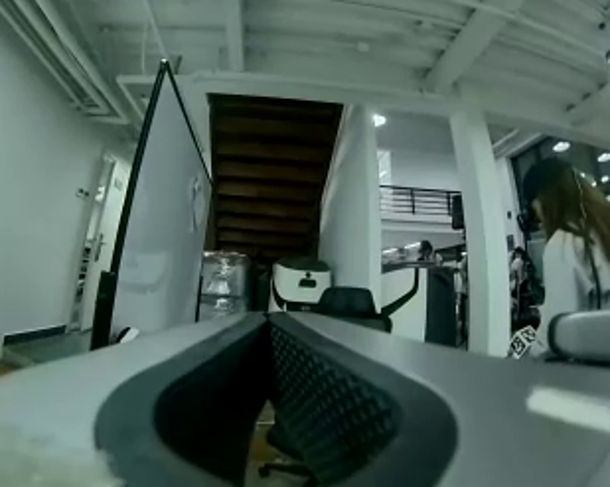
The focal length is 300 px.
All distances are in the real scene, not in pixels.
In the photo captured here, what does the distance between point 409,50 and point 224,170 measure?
202.6cm

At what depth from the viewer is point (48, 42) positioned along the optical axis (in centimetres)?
120.2

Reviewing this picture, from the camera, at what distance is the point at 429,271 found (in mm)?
2481

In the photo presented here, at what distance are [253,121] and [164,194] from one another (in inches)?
77.78

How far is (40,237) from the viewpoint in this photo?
78.66 inches

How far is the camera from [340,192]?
2854 millimetres

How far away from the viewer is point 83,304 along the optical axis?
110.00 inches

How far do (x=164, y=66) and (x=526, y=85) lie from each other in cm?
302.9

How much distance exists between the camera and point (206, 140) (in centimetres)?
292.6

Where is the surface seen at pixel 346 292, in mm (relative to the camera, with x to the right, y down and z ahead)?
(243, 292, 1826)

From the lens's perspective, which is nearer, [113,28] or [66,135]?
[113,28]

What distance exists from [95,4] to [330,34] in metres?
1.73

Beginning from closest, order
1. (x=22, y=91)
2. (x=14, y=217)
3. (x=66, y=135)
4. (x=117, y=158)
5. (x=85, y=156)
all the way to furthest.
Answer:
(x=22, y=91) → (x=14, y=217) → (x=66, y=135) → (x=85, y=156) → (x=117, y=158)

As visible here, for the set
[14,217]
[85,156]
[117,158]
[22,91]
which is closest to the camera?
[22,91]

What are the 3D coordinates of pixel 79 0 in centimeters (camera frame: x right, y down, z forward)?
(-152.6, -158.7, 121.3)

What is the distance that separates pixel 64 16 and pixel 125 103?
0.99m

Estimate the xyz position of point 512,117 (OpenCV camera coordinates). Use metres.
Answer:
(1.912, -1.002, 2.320)

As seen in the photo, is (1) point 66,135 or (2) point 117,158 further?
(2) point 117,158

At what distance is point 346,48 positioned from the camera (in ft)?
6.23

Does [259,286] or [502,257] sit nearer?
[502,257]

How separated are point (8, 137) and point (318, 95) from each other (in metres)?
2.40

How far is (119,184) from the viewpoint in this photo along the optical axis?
3205 mm

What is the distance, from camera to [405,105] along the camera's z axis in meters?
2.24
